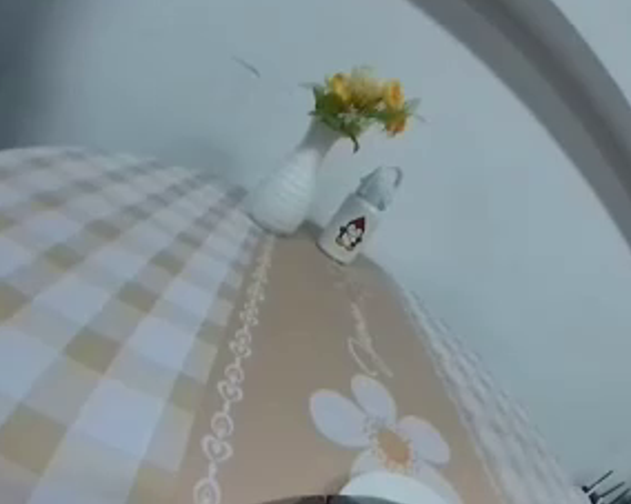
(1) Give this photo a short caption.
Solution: Vase and bottle on a patterned tablecloth
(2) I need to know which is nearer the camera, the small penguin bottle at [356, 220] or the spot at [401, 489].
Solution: The spot at [401, 489].
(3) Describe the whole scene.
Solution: A white vase of yellow and orange flowers stands beside a small white bottle with a cartoon figure on it. They are on a table covered with a tan and white cloth that has checks and a large white flower. A pale wall is behind them, and the view is tilted.
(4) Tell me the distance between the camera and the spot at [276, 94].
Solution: Approx. 72.4 cm.
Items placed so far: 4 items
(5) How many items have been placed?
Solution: 4 items
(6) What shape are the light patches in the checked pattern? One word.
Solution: Square
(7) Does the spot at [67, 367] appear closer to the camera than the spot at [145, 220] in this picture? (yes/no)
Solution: Yes.
